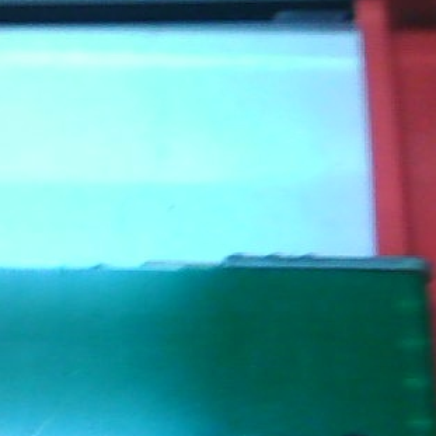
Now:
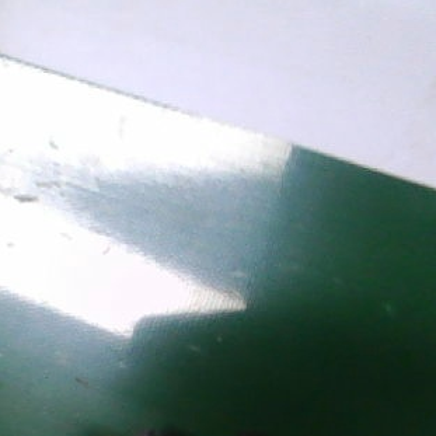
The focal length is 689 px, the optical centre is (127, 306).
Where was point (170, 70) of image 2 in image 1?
out of view
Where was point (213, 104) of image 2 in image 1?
out of view
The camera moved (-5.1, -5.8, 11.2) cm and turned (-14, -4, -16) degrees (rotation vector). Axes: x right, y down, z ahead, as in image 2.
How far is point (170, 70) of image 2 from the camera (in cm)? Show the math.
Match in image 1: out of view, so can't triangulate
Estimated depth: about 23.5 cm
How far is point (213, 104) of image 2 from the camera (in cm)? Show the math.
Match in image 1: out of view, so can't triangulate
Estimated depth: about 23.3 cm
